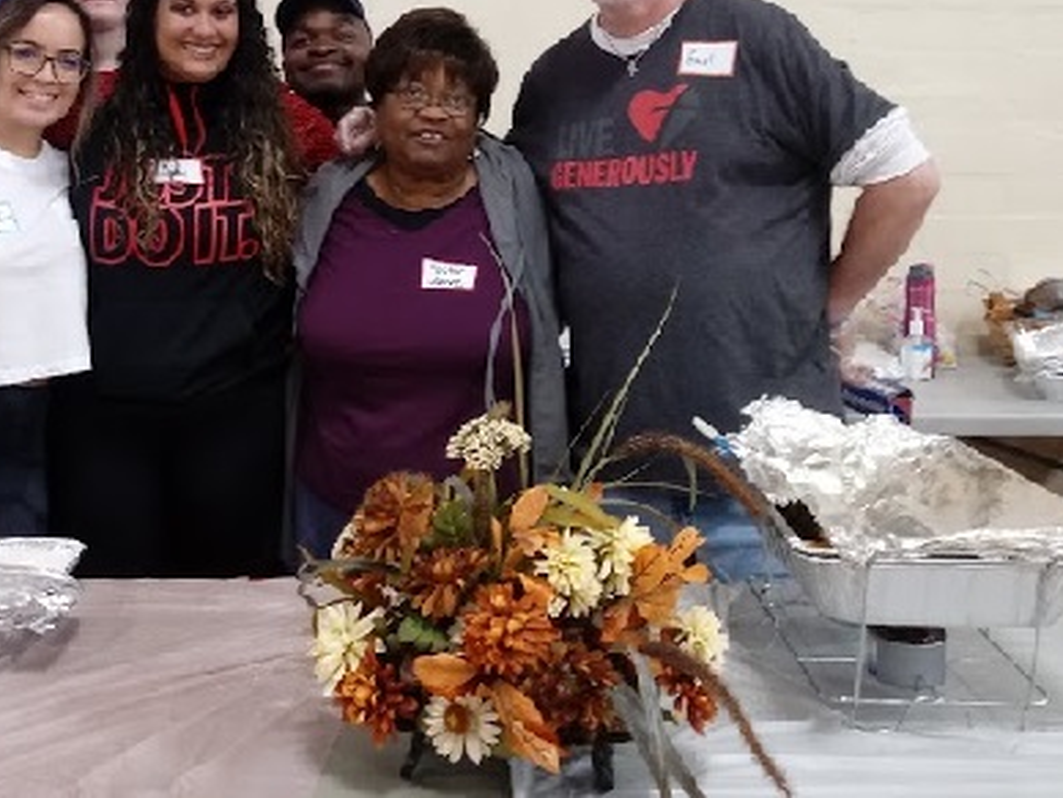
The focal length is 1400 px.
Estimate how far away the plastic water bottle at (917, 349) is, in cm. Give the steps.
Edge pixels: (917, 307), (917, 381)
Physical span ≈ 16.3 cm
Apparent span = 381 − 307 = 74 px
Depth = focal length × physical span / apparent span = 1400 × 16.3 / 74 = 308.4 cm
